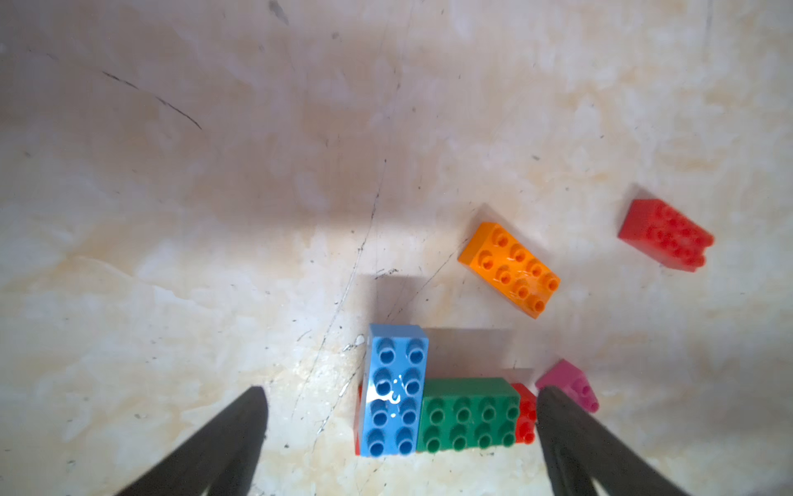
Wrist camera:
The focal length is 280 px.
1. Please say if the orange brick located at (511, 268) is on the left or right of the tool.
I'd say right.
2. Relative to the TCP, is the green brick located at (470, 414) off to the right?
Yes
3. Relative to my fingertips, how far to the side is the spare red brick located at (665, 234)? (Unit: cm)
Around 19.5 cm to the right.
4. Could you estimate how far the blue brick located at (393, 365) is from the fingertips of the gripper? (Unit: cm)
I'd put it at 5.6 cm.
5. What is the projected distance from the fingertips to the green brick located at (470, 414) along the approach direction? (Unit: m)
0.040 m from the fingertips.
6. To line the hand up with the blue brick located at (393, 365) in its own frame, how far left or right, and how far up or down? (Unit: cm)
Go 0.4 cm to the left and 3.4 cm down.
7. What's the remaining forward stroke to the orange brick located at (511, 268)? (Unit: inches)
I'd say 3.6 in.
